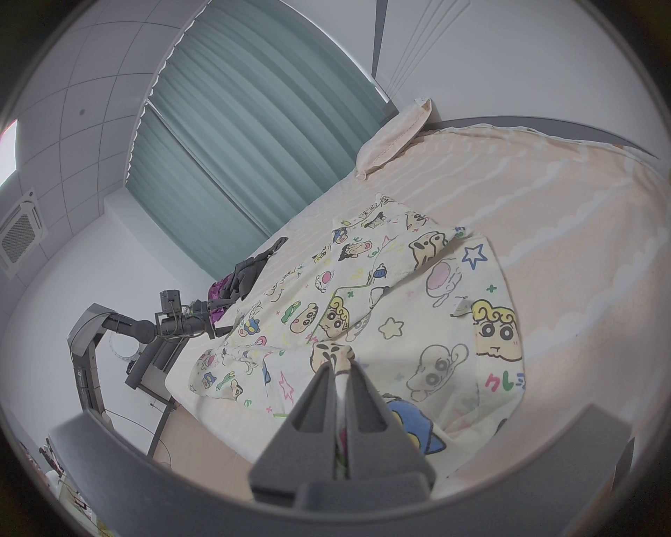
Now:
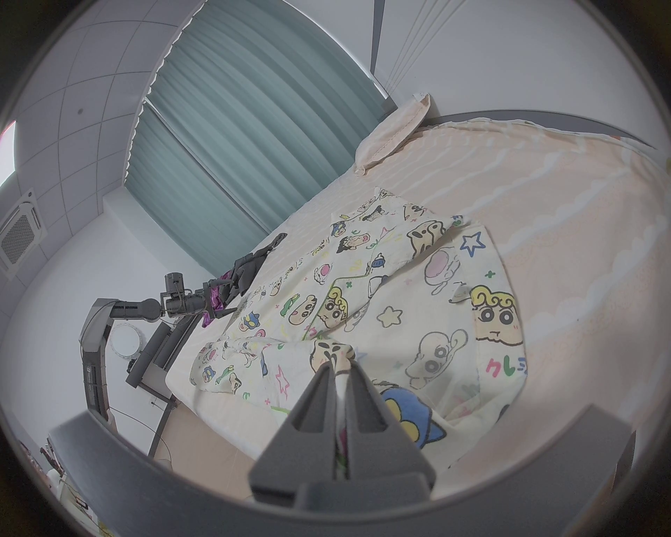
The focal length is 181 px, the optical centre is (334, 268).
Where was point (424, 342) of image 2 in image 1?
[425, 355]
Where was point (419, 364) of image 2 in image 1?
[420, 376]
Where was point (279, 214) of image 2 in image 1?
[280, 217]
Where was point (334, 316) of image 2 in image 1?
[336, 326]
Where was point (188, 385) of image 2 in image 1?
[188, 391]
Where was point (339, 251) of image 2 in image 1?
[340, 258]
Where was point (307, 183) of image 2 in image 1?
[307, 187]
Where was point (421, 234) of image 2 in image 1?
[423, 245]
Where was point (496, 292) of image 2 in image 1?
[497, 307]
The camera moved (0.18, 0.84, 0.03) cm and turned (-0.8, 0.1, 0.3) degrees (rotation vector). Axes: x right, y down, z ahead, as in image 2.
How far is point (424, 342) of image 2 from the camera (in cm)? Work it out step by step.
Match in image 1: (425, 355)
Lens distortion: too large to triangulate
Estimated depth ≈ 12.2 cm
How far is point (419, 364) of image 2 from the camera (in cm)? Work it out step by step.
Match in image 1: (420, 376)
Lens distortion: too large to triangulate
Estimated depth ≈ 11.3 cm
